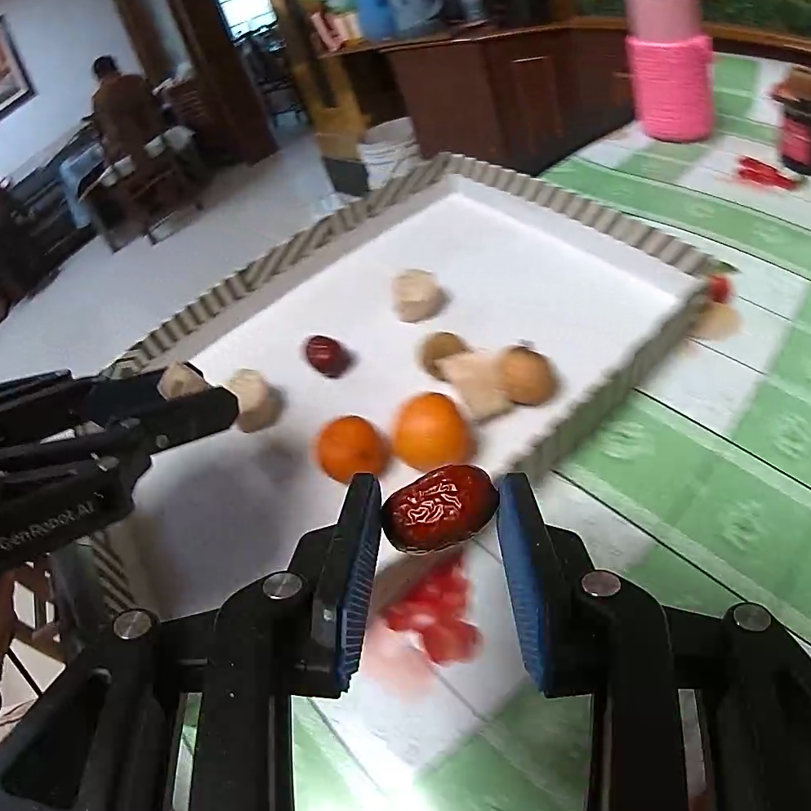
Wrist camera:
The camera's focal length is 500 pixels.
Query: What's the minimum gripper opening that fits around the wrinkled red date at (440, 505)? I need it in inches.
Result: 0.7 inches
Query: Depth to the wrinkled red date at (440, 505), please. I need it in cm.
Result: 11.1 centimetres
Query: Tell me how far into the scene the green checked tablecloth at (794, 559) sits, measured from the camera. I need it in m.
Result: 0.149 metres
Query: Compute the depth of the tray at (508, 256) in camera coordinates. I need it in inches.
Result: 12.5 inches
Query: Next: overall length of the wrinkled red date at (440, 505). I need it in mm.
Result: 27 millimetres
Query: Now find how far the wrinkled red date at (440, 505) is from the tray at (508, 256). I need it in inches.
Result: 9.3 inches
